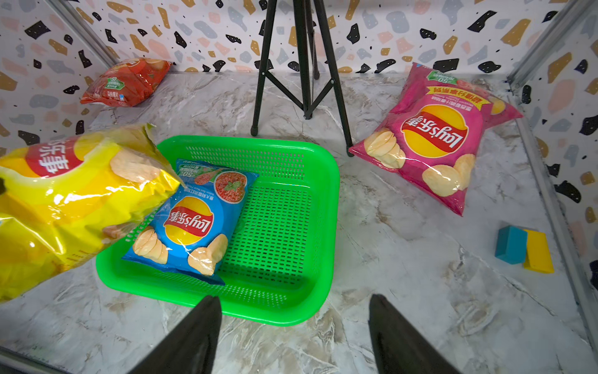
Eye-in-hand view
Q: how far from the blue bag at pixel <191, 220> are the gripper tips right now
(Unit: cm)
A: 31.1 cm
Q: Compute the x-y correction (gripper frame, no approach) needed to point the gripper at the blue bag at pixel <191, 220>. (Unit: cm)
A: 17.6 cm left; 11.7 cm down
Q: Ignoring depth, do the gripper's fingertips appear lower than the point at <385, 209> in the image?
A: yes
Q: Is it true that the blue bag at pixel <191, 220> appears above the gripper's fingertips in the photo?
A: yes
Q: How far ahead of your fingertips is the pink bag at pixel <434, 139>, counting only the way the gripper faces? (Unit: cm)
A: 29.4 cm
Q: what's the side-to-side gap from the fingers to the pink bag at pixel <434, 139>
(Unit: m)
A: 0.237 m right
